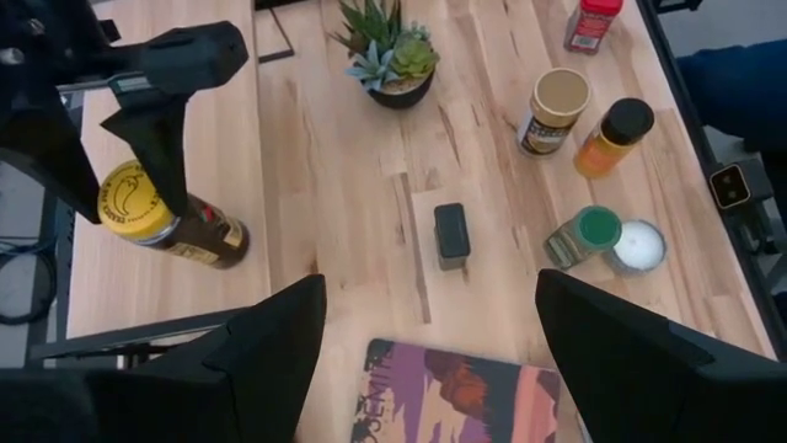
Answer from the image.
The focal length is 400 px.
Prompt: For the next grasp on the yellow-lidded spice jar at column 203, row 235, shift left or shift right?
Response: left

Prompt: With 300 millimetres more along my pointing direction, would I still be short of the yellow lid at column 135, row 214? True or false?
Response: false

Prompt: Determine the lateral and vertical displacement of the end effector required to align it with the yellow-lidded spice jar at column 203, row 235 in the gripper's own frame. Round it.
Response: left: 15 centimetres, then down: 5 centimetres

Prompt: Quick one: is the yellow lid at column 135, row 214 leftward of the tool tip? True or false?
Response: true

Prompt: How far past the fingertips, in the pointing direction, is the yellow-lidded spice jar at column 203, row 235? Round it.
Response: roughly 18 centimetres

